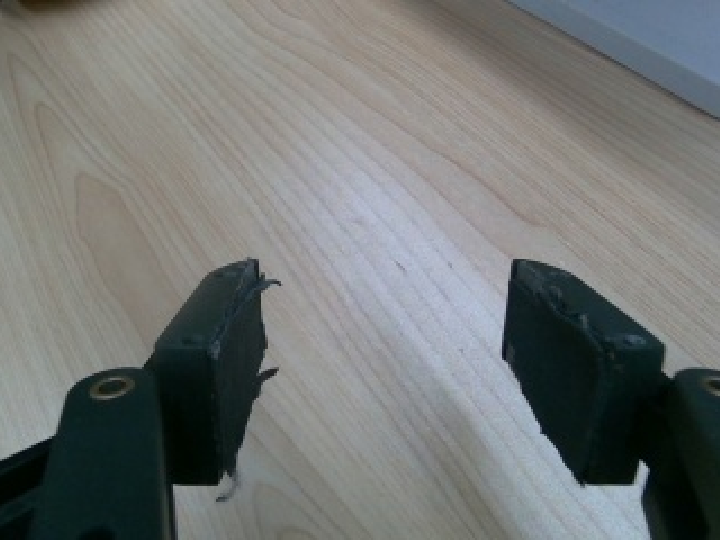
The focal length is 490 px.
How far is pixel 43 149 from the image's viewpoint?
0.225 meters

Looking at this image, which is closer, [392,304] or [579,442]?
[579,442]

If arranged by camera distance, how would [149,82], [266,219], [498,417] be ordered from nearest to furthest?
1. [498,417]
2. [266,219]
3. [149,82]

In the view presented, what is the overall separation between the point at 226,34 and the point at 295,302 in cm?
15.3

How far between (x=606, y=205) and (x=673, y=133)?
4.2 cm

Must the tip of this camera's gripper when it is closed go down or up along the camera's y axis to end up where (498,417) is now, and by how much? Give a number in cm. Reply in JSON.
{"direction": "down", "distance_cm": 3.9}

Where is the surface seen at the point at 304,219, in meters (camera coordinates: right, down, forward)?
(-0.022, -0.020, 0.191)

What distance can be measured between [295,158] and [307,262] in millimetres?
49

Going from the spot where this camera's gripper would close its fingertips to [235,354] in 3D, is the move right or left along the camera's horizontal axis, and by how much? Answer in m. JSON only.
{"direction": "left", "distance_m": 0.026}

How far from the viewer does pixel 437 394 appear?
157 millimetres

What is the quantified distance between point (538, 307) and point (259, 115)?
6.62 inches

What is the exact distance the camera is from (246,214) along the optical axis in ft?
0.640

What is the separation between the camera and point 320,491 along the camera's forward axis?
0.148 metres

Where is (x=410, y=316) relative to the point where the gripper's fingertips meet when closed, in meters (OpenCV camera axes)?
(0.012, 0.009, 0.056)

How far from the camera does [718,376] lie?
0.223 feet

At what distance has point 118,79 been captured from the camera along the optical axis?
24.0cm

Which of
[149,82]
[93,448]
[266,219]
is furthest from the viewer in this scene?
[149,82]

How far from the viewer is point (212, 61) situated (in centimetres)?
23.6

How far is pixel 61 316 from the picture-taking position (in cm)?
18.6

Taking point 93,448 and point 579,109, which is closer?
point 93,448

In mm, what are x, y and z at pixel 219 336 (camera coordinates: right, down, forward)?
(-21, 10, 73)

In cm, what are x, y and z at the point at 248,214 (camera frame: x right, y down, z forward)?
(-4.5, -2.2, 19.5)

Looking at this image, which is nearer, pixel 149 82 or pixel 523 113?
pixel 523 113

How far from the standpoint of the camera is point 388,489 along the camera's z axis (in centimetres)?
14.6

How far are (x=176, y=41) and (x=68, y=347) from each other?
16.1cm

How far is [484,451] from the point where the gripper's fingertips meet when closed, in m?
0.068

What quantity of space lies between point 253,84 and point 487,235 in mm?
130
